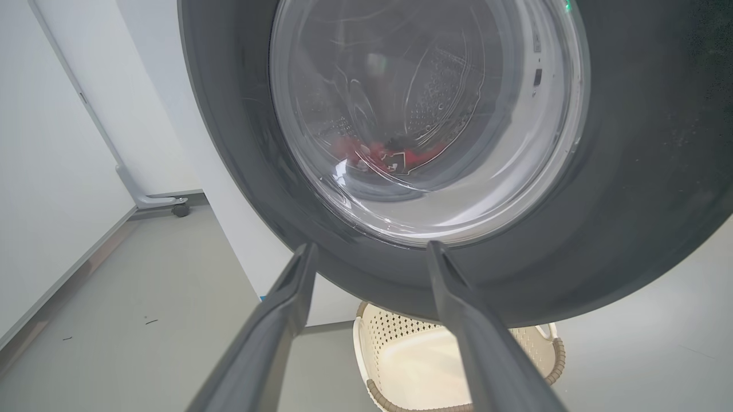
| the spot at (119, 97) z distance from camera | 30.8 in |
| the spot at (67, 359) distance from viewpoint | 21.4 in |
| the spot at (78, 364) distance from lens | 21.0 in |
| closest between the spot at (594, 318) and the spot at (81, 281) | the spot at (594, 318) |
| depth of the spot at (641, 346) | 18.1 in |
